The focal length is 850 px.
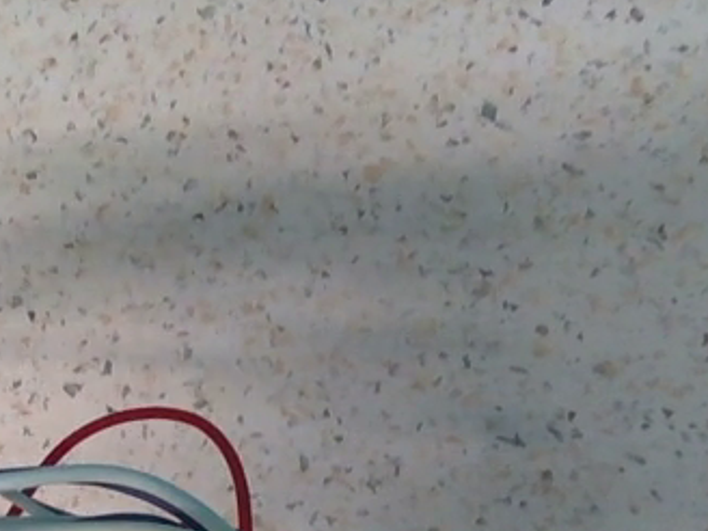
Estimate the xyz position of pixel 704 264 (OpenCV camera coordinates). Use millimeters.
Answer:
(66, 0, 170)

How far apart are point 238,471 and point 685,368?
0.09 metres

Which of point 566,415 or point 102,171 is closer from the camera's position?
point 566,415

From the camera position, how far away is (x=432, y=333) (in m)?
0.18

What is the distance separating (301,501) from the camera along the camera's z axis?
17.2 cm

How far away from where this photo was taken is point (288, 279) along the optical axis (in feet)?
0.60

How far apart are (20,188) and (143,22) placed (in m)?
0.05

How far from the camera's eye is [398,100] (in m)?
0.19

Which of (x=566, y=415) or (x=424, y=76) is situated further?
(x=424, y=76)

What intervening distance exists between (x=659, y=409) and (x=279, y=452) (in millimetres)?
74

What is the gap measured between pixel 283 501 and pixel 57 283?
0.07m

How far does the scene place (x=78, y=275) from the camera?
193mm

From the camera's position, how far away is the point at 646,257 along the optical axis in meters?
0.17

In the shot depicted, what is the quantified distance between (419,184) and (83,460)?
9.6cm

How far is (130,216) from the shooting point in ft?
0.64

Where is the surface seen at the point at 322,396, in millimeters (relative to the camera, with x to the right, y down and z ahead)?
(-7, 27, 177)

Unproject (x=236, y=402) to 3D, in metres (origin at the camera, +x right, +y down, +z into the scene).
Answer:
(-0.026, 0.030, 0.179)

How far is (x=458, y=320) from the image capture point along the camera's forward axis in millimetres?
175

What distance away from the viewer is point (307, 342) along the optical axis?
18.0 cm

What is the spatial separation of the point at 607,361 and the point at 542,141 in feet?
0.15

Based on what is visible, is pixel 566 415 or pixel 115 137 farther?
pixel 115 137
